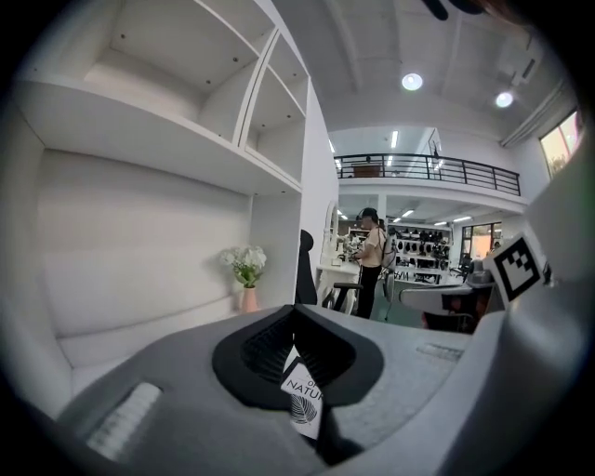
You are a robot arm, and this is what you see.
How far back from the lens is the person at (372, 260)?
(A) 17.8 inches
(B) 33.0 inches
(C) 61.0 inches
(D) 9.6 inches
C
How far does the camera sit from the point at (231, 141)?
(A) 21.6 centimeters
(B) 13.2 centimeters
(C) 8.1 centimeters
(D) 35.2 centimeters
A
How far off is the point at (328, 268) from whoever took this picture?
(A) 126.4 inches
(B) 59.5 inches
B
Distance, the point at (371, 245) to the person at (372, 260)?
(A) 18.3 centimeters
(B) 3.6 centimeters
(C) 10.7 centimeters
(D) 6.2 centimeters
A
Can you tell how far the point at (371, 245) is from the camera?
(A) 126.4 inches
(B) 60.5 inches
B
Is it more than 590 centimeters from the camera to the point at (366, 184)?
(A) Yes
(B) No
B
